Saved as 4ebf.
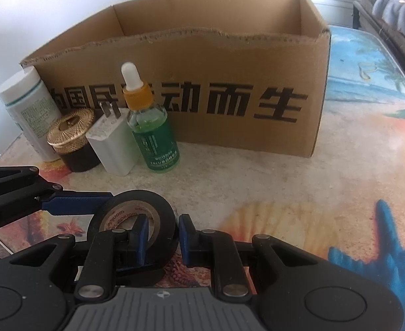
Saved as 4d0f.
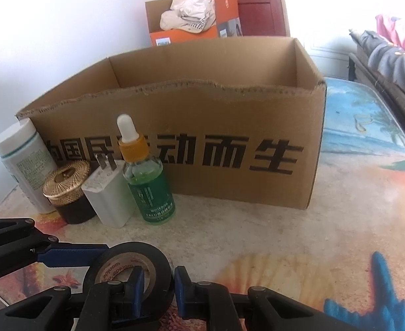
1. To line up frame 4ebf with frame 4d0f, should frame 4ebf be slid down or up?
down
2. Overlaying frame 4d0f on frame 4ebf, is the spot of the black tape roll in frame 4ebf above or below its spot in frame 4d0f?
above
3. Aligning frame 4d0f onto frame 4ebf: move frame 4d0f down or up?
up
